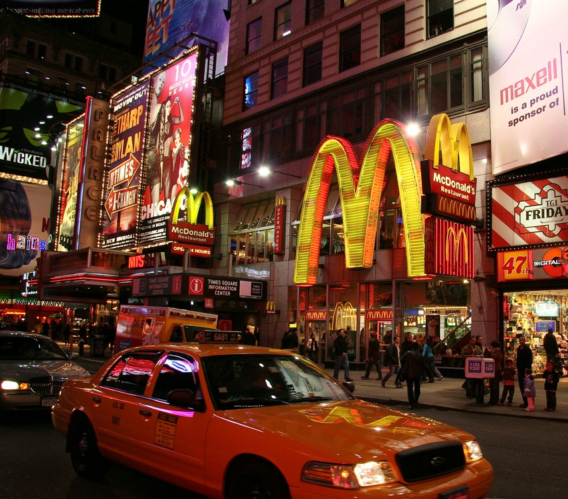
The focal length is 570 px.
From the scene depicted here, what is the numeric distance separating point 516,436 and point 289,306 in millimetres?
19140

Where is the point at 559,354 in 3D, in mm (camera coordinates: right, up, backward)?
(9815, -3758, -20328)

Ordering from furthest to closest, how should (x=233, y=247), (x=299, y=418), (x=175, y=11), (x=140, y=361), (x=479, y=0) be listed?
(x=175, y=11) → (x=233, y=247) → (x=479, y=0) → (x=140, y=361) → (x=299, y=418)

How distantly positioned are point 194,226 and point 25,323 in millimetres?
20433

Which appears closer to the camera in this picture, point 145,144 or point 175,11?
point 145,144

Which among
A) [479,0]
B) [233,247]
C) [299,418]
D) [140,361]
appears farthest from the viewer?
[233,247]

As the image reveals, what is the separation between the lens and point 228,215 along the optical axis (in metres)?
33.9

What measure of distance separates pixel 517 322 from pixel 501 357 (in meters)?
5.67

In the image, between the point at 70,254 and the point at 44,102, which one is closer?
the point at 70,254

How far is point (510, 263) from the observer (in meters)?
20.0

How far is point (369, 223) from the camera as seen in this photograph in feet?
75.2

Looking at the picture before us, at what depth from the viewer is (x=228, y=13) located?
44062mm

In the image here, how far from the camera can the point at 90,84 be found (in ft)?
233

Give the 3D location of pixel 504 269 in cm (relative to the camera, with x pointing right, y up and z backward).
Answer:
(779, -69, -2012)

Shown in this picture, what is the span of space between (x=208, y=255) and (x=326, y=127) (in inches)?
394

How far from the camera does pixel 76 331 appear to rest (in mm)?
46031

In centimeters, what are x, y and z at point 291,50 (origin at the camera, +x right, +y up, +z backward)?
(44, 1089, -3130)

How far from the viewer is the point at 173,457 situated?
207 inches

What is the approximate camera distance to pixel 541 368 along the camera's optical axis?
66.1 feet

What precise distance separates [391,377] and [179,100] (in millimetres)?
22455

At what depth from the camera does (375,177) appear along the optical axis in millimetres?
23000

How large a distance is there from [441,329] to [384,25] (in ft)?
47.7
